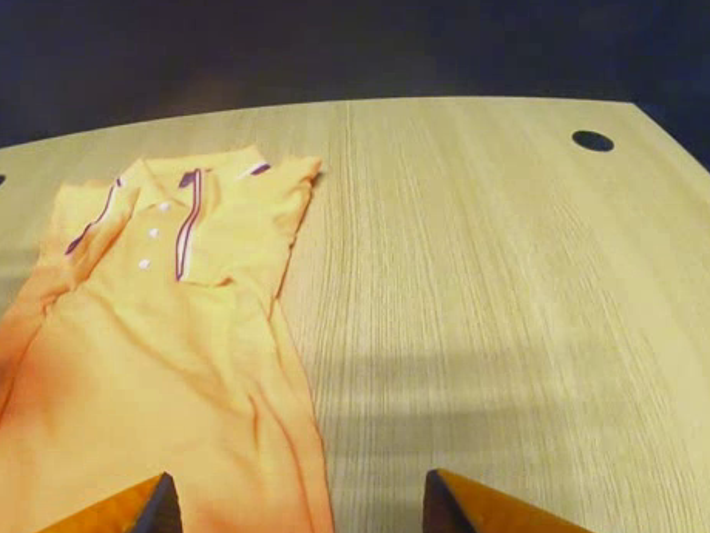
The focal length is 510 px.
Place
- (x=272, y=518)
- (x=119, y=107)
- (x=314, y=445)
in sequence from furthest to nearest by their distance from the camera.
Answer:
(x=119, y=107) > (x=314, y=445) > (x=272, y=518)

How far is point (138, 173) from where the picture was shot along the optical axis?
51.9 cm

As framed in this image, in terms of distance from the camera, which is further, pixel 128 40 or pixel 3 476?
pixel 128 40

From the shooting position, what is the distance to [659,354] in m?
0.295

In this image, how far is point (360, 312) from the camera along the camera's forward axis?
0.348 meters

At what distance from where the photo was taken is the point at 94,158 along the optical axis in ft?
1.956

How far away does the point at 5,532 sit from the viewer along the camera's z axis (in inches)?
7.85

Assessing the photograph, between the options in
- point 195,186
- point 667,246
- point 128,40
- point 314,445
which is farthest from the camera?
point 128,40

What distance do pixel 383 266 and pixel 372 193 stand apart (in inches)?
4.49

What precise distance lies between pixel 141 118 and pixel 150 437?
1.925 feet

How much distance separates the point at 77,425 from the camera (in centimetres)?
26.6

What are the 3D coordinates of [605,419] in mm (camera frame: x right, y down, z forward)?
(157, 103, 263)

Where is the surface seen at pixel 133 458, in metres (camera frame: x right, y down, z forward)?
(-0.128, 0.129, 0.251)

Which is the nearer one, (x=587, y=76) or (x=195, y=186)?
(x=195, y=186)

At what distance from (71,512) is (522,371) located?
29.3 centimetres

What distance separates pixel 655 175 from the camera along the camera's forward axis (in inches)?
18.45

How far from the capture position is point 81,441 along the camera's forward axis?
0.844 feet

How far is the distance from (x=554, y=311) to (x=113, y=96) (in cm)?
66.0

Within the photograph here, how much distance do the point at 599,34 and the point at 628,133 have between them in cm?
15.5

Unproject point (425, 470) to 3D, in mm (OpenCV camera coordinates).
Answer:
(42, 127, 253)

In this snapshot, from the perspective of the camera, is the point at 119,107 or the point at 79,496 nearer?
the point at 79,496

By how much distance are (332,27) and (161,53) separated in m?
0.235

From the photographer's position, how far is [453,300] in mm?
351
